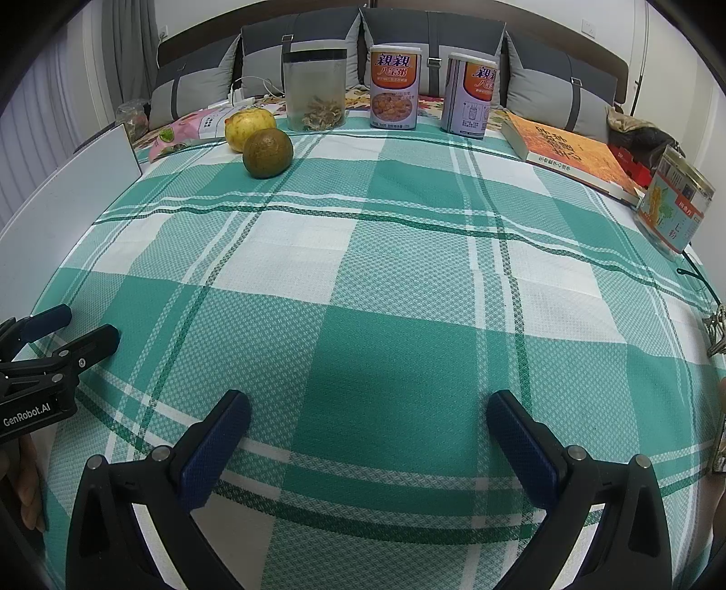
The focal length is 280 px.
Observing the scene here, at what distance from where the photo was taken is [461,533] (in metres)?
0.078

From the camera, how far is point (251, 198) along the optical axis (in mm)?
206

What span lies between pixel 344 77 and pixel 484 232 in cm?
29.4

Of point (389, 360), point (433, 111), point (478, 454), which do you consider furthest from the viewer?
point (433, 111)

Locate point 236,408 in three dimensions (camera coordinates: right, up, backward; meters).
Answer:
(-0.051, -0.038, -0.096)

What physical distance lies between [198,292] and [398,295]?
118 millimetres

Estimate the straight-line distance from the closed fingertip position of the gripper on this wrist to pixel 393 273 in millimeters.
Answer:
64

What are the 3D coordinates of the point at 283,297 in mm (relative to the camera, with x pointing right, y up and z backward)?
(-44, 8, -144)

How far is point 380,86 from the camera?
262mm

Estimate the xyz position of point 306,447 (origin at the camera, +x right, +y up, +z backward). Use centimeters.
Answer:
(-2.4, -5.4, -10.0)

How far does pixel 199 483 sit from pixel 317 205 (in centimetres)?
18.8

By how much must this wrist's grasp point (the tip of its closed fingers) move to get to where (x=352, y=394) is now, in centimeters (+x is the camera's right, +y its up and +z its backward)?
(-0.7, 0.2, 1.5)

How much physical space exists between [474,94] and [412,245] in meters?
0.270

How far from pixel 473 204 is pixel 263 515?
0.780 ft

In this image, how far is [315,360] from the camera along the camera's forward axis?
0.123 m

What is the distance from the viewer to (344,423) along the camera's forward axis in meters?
0.106

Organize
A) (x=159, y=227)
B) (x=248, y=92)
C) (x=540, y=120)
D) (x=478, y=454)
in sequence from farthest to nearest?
(x=248, y=92) > (x=540, y=120) > (x=159, y=227) > (x=478, y=454)

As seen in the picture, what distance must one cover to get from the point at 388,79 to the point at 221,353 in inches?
13.51

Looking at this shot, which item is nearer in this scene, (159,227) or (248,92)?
(159,227)

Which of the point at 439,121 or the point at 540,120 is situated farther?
the point at 540,120

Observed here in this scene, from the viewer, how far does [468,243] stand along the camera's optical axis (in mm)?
171

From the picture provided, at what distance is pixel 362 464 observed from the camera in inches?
3.81

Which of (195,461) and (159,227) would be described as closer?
(195,461)

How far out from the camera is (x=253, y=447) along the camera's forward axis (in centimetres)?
9.9

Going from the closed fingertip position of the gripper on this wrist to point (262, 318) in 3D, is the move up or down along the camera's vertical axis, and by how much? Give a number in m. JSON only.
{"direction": "up", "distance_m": 0.033}

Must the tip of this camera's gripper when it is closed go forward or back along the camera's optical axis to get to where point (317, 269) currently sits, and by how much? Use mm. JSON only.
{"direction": "forward", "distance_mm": 26}

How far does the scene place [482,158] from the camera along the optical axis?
0.264 meters
